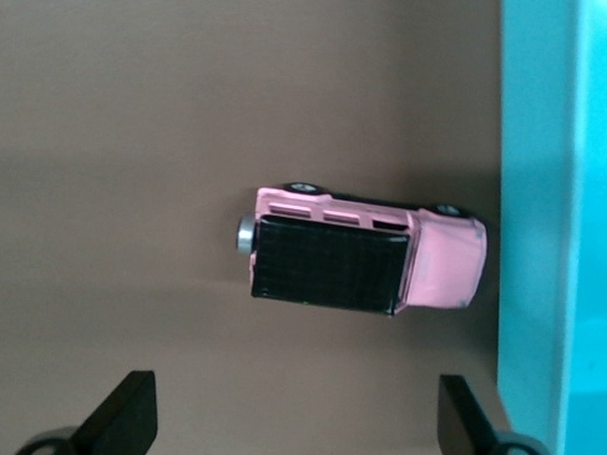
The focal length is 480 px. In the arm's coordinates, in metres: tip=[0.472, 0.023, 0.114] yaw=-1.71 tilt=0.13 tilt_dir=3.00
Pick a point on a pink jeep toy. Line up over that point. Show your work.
Pink jeep toy: pixel (323, 248)
Where the gripper would land: (309, 291)
Gap right in the picture ≈ 0.007 m
Gap up in the picture ≈ 0.022 m
Picture right, in the arm's axes = (cos(yaw), sin(yaw)) = (cos(-1.71), sin(-1.71)) = (-0.139, -0.990)
Picture up, in the arm's axes = (-sin(yaw), cos(yaw)) = (0.990, -0.139)
Move = gap right × picture right + gap up × picture up = 0.007 × (-0.139, -0.990) + 0.022 × (0.990, -0.139) = (0.021, -0.010) m
New position = tip + move = (0.472, 0.023) + (0.021, -0.010) = (0.493, 0.013) m
Distance to move = √(0.021² + (-0.010)²) = 0.023 m
Already lined up (within 0.02 m)? 0.023 ≥ 0.02, so no
